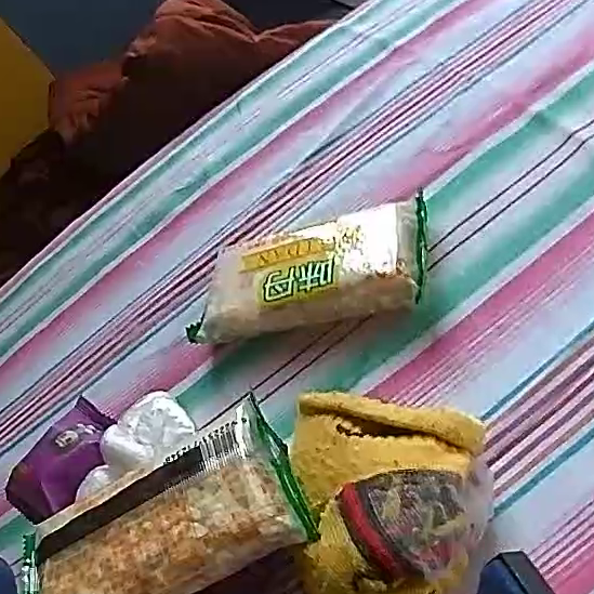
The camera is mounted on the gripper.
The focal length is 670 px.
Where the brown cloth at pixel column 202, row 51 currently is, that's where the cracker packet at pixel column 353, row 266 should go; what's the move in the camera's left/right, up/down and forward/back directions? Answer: Left by 0.072 m, up by 0.183 m and forward by 0.173 m.
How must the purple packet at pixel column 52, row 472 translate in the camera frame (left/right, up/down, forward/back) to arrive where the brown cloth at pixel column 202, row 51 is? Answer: Right by 0.051 m, up by 0.266 m and forward by 0.160 m.
